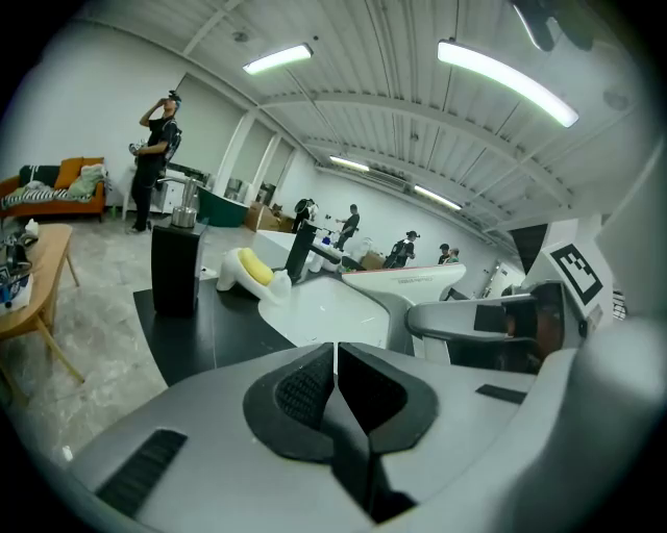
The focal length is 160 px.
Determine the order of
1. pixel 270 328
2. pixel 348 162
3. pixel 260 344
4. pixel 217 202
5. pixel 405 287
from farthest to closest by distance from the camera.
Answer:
pixel 348 162 > pixel 217 202 > pixel 270 328 > pixel 260 344 > pixel 405 287

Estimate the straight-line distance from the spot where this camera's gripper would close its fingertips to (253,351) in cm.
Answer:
16.5

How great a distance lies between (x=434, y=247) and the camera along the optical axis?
392.0cm

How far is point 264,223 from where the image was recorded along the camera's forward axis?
3.472 meters

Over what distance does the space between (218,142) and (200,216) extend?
1.617 metres

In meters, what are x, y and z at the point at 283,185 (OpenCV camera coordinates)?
(-1.424, -2.329, 4.182)

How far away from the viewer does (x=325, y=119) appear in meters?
2.422

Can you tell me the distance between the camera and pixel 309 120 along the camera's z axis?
8.930 feet

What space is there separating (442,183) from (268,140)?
424.4cm

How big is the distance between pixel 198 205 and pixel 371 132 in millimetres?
3628

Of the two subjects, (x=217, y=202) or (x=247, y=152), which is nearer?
(x=217, y=202)

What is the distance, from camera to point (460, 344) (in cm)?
8.6

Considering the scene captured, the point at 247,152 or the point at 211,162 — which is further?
the point at 247,152

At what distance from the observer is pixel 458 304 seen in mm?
96

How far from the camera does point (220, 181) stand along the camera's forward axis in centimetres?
277.4

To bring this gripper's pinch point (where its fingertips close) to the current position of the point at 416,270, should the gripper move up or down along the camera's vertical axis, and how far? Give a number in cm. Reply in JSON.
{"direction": "up", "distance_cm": 4.9}

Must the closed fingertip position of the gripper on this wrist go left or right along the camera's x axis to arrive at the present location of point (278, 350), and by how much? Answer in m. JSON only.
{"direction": "left", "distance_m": 0.091}

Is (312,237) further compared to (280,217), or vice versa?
(280,217)

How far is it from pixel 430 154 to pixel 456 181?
89.3 cm

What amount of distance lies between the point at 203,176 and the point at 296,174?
2.565 meters

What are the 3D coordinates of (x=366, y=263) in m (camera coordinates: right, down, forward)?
(0.897, -0.049, 4.191)

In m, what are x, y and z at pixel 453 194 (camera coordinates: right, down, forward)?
(2.581, -1.536, 2.712)

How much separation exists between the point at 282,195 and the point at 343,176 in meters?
1.915

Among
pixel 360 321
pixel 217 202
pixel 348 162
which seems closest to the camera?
pixel 360 321

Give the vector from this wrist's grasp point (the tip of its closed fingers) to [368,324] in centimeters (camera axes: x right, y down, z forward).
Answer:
(9.2, 11.4, 31.7)

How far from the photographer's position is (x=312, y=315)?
0.358 meters

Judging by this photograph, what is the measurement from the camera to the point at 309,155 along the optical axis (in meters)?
4.274
